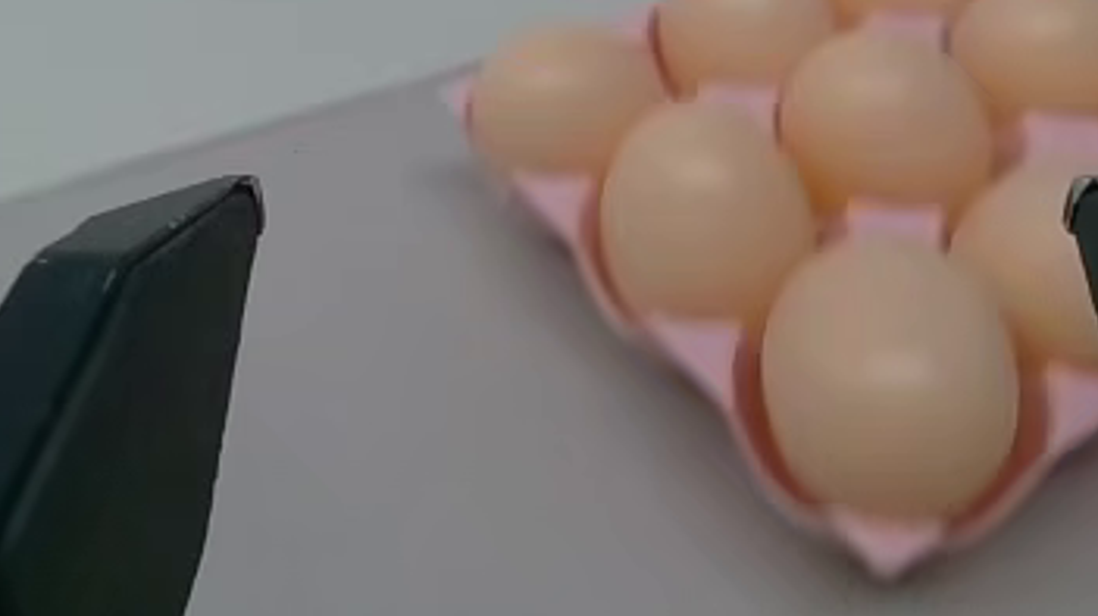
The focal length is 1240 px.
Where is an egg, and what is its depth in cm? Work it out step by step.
Position in the image: (893, 379)
Opposite edges: (889, 239), (889, 517)
Span in pixels = 517 − 239 = 278 px
True span ≈ 4.7 cm
Depth = focal length × true span / span in pixels = 1240 × 4.7 / 278 = 21.0 cm
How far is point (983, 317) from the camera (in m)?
0.200
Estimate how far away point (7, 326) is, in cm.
7.2
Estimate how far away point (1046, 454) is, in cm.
18.7
